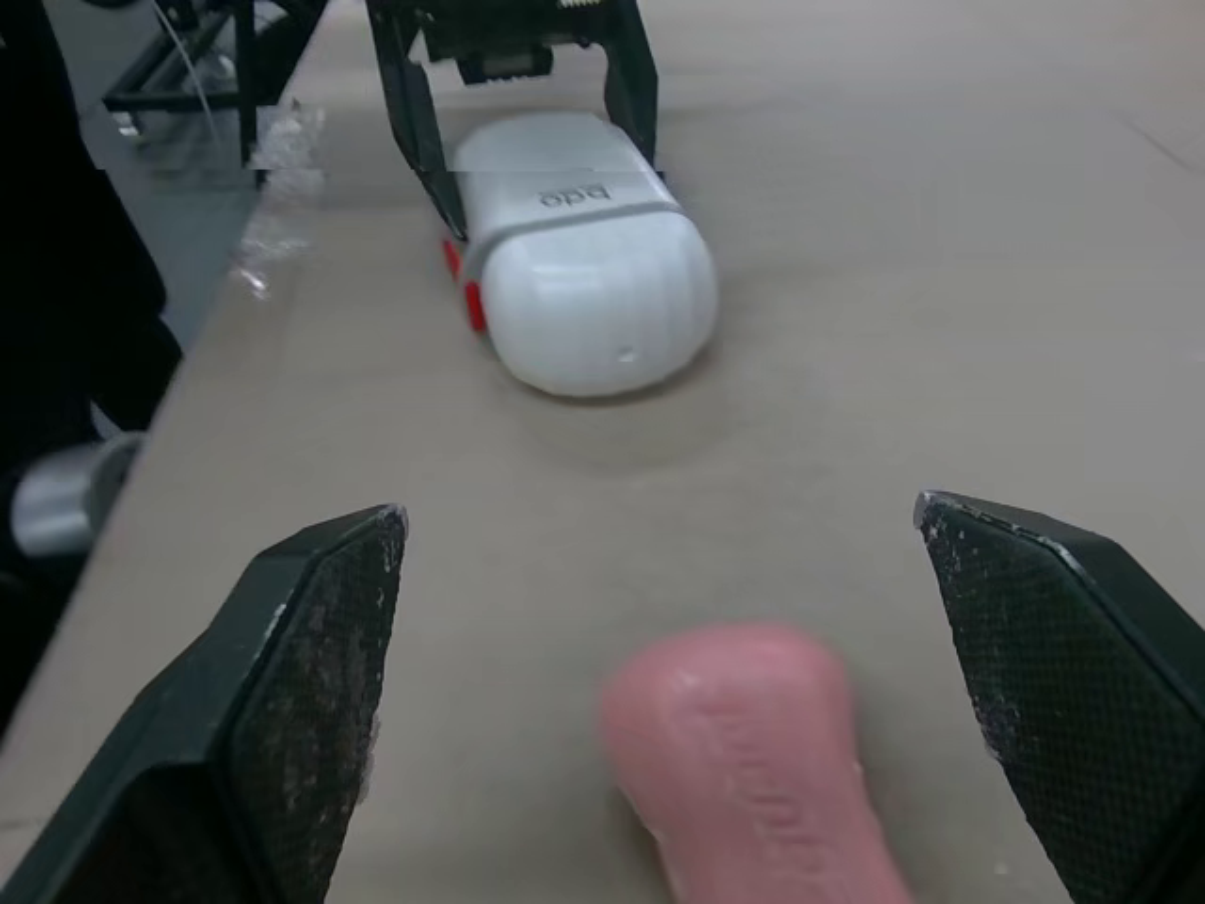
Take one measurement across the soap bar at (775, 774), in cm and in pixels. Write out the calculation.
Real size ≈ 4.2 cm
Opposite edges: (639, 815), (857, 750)
Size in pixels = √((857 - 639)² + (815 - 750)²) = 227 px
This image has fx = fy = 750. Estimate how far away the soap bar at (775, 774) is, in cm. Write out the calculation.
Distance from the camera = focal length · real size / size in pixels = 750 · 4.2 / 227 = 13.9 cm
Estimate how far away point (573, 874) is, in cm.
13.3
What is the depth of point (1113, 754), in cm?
6.4
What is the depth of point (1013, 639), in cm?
7.8
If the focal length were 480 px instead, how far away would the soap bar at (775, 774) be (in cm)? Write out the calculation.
Distance from the camera = focal length · real size / size in pixels = 480 · 4.2 / 227 = 8.9 cm
